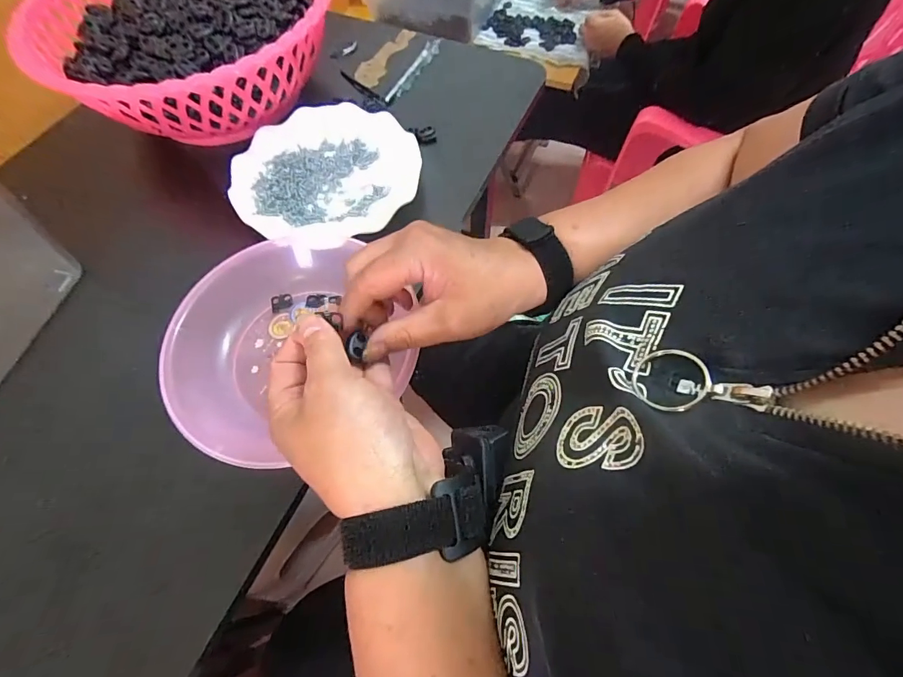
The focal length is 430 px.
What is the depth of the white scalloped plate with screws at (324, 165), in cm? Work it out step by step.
Edges: (230, 171), (421, 171)
Physical size ≈ 19.7 cm
Size in the image = 421 − 230 = 191 px
Distance = focal length × physical size / size in the image = 430 × 19.7 / 191 = 44.4 cm
